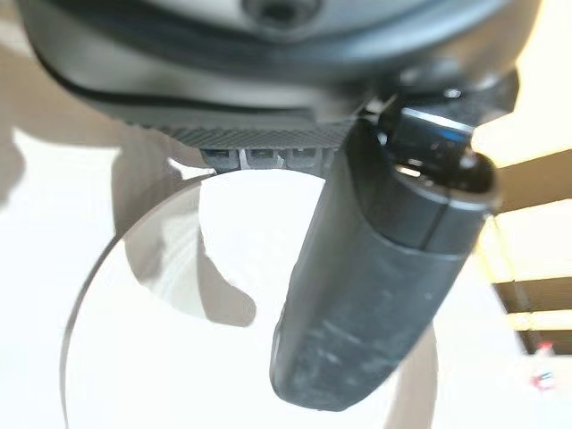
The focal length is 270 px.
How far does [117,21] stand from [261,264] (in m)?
0.144

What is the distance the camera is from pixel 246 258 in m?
0.170

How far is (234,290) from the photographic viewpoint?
0.550 feet

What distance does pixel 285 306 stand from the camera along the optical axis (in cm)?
8.2

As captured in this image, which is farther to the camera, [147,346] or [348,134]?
[147,346]

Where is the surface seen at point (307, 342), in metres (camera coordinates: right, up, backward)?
(0.003, -0.030, -0.072)

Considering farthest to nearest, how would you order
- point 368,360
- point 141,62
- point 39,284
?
point 39,284 > point 368,360 > point 141,62

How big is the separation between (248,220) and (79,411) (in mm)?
116

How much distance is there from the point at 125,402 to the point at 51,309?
0.181 feet

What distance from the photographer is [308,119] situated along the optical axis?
0.060 meters

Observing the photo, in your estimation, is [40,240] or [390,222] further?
[40,240]

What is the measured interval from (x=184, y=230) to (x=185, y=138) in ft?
0.292

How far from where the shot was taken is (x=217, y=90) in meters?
0.050

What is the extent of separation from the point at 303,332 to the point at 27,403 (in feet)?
0.428

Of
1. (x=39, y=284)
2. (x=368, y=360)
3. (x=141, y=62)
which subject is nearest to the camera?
(x=141, y=62)

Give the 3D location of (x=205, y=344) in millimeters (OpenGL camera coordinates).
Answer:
(-52, -67, -156)

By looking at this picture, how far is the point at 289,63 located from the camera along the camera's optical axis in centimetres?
4.4

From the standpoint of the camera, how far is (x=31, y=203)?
0.437ft

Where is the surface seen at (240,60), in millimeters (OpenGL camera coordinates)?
(-9, 27, -44)

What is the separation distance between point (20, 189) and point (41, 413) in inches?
4.06

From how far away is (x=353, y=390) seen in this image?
0.256 ft

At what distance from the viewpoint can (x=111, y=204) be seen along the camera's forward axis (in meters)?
0.150
